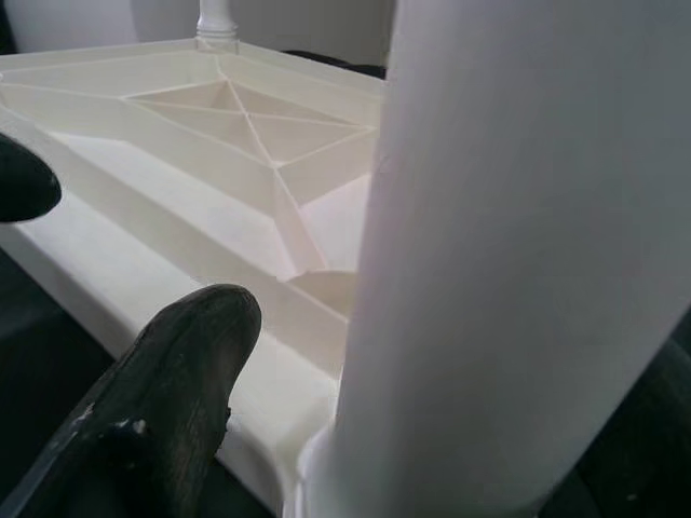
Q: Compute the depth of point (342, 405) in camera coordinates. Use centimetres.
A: Looks like 7.2 centimetres.
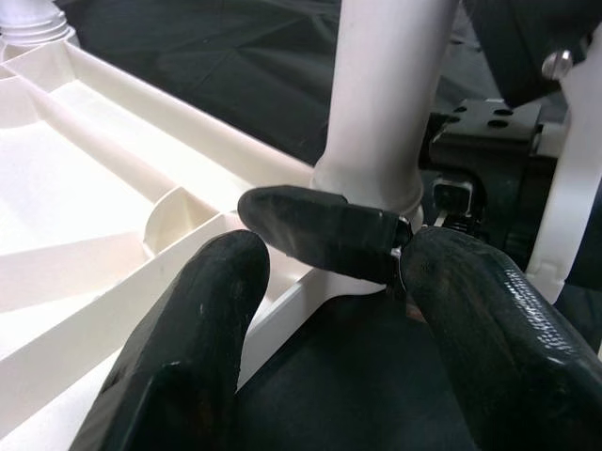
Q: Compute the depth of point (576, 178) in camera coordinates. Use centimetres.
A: Looks like 9.1 centimetres.
